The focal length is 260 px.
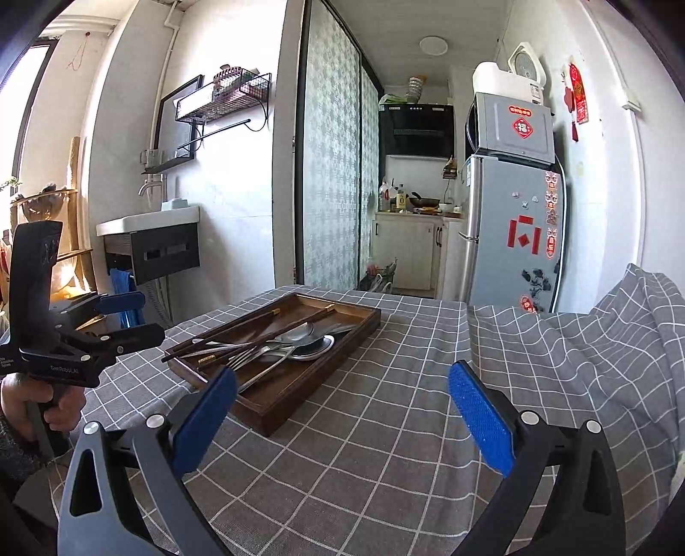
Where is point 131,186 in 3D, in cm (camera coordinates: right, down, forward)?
(-97.4, -47.1, 85.5)

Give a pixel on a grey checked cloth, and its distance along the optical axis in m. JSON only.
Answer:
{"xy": [385, 428], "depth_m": 0.213}

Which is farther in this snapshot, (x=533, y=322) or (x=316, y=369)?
(x=533, y=322)

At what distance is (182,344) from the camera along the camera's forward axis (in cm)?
28.6

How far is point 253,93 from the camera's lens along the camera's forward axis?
632 millimetres

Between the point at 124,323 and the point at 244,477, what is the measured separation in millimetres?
1135

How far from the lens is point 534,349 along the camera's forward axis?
32.2cm

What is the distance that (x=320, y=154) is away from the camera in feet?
3.862

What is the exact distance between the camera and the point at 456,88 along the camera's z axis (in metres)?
1.651

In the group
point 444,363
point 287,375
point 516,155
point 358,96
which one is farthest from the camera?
point 358,96

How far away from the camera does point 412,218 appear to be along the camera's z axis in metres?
2.127

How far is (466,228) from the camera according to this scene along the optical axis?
2.854ft

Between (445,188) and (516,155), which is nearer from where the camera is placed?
(516,155)

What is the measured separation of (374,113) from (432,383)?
249.5 cm

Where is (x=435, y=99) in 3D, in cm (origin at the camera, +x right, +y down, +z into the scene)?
(94.4, -191.3, 202.2)

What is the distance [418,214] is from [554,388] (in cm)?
205.3

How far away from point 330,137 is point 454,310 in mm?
1187

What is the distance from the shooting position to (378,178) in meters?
2.384
